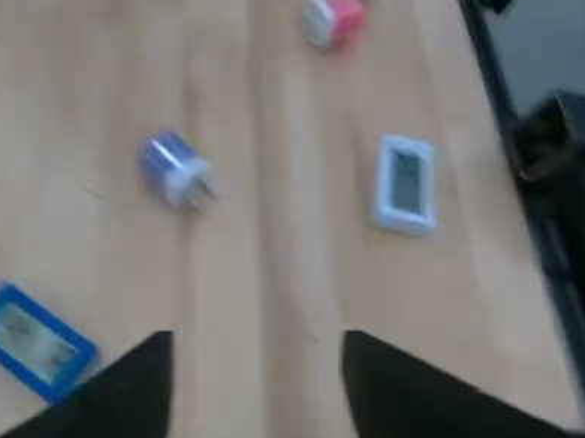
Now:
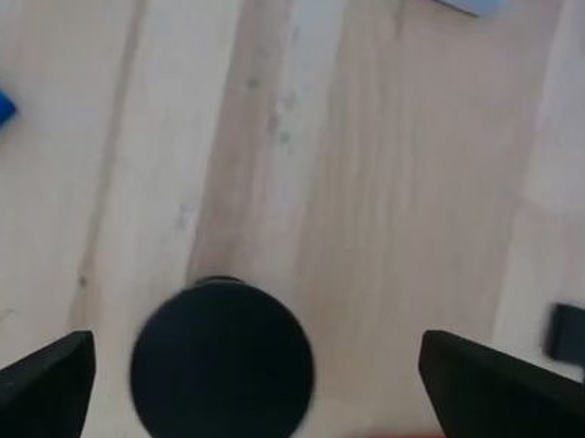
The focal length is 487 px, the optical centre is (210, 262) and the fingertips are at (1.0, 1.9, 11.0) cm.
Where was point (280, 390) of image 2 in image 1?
out of view
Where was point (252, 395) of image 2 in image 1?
out of view
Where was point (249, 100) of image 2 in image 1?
[284, 317]
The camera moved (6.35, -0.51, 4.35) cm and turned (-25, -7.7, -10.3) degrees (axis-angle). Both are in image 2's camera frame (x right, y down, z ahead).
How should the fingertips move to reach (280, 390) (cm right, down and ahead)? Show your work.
Same point in image 1: out of view, so can't triangulate
Estimated depth ~ 15.5 cm
Right of the camera = (x - centre x) * depth / focal length = (280 - 210) * 15.5 / 487 = 2.2 cm
Down from the camera = (y - centre y) * depth / focal length = (390 - 262) * 15.5 / 487 = 4.1 cm
From the fingertips = (right, down, depth) - fingertips = (2.2, 4.1, 15.5) - (1.0, 1.9, 11.0) = (1.2, 2.2, 4.5) cm
Is that point where the fingertips would close? no
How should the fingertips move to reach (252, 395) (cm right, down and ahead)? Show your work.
Same point in image 1: out of view, so can't triangulate
Estimated depth ~ 15.5 cm
Right of the camera = (x - centre x) * depth / focal length = (252 - 210) * 15.5 / 487 = 1.3 cm
Down from the camera = (y - centre y) * depth / focal length = (395 - 262) * 15.5 / 487 = 4.2 cm
From the fingertips = (right, down, depth) - fingertips = (1.3, 4.2, 15.5) - (1.0, 1.9, 11.0) = (0.3, 2.3, 4.5) cm
Is that point where the fingertips would close? no
